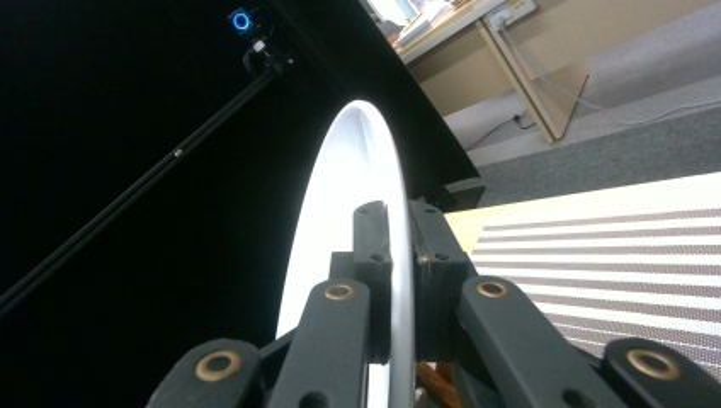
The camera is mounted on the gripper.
depth from camera for pixel (352, 347)
Tell me briefly.
Answer:
Along the camera's viewing axis, pixel (352, 347) is 6.0 cm out.
depth check: pixel (242, 89) beyond pixel (381, 255)? (Y/N)
Answer:
Y
Measured from the camera, is pixel (500, 107) farther than pixel (34, 63)? (Y/N)
Answer:
Y
